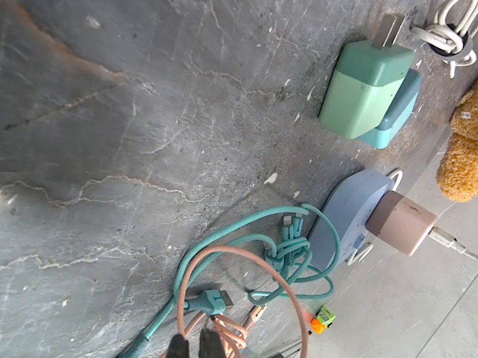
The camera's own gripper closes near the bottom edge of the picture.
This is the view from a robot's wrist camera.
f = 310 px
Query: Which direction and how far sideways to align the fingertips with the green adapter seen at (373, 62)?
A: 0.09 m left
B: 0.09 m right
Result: B
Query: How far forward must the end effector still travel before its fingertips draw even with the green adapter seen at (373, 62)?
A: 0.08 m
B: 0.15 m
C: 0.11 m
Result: C
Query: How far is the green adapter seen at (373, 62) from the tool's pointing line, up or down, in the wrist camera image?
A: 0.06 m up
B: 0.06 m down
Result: A
